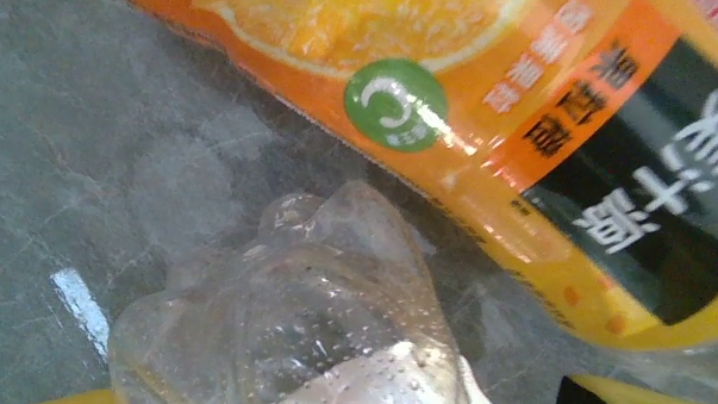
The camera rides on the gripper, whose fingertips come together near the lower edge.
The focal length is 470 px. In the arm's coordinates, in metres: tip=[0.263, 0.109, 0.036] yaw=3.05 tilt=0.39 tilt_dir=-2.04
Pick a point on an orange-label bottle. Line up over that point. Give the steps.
Orange-label bottle: pixel (436, 84)
Going straight down, the gripper lands at: (325, 352)
Error right in the picture ~ 0.011 m
Error up in the picture ~ 0.056 m
Picture right, in the arm's axes = (cos(yaw), sin(yaw)) = (cos(3.05), sin(3.05)) = (-0.996, 0.091)
Picture up, in the arm's axes = (-sin(yaw), cos(yaw)) = (-0.091, -0.996)
Move = error right * picture right + error up * picture up = 0.011 * (-0.996, 0.091) + 0.056 * (-0.091, -0.996) = (-0.016, -0.055) m
Goal = tip + move = (0.263, 0.109) + (-0.016, -0.055) = (0.247, 0.054) m
Distance to move = sqrt((-0.016)**2 + (-0.055)**2) = 0.057 m
Lined up to begin with (within 0.02 m)? 0.057 >= 0.02, so no
